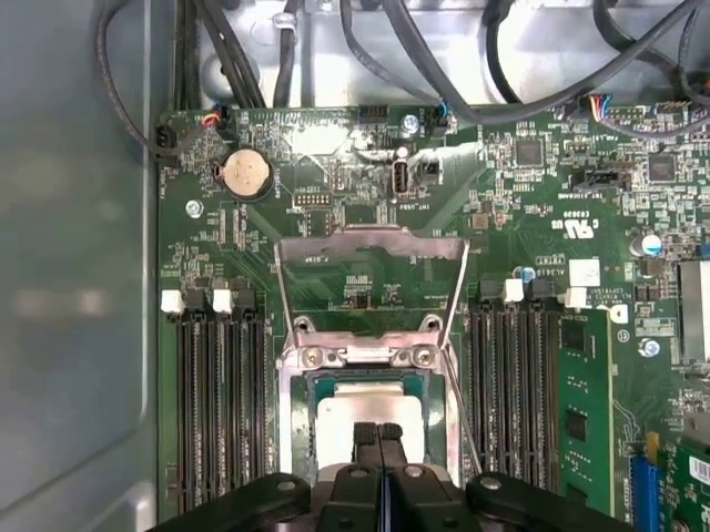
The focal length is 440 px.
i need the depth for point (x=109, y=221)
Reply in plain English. As far as I can tell, point (x=109, y=221) is 15.9 cm from the camera.
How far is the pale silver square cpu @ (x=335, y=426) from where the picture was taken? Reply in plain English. The pale silver square cpu @ (x=335, y=426) appears at a camera distance of 17.8 cm.
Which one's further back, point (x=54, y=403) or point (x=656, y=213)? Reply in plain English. Comparing how far point (x=54, y=403) and point (x=656, y=213) are from the camera, the farther is point (x=656, y=213).
